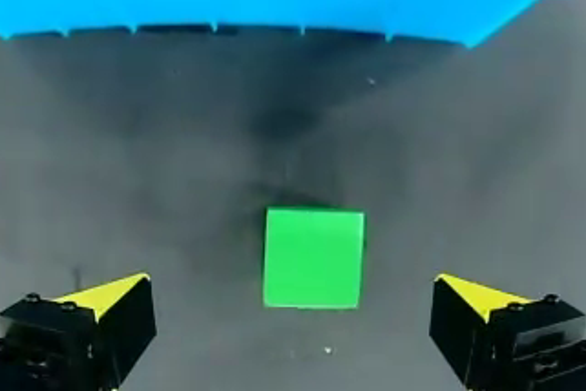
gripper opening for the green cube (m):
0.029
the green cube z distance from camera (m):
0.110
